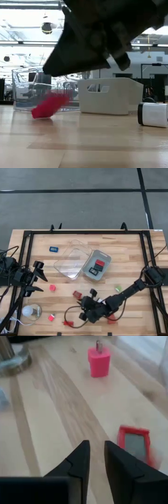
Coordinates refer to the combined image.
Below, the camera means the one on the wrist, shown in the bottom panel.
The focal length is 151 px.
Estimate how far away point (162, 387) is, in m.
0.25
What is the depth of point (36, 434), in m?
0.20
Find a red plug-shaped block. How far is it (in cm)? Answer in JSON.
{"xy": [98, 359], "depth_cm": 24.8}
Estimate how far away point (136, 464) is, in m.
0.07
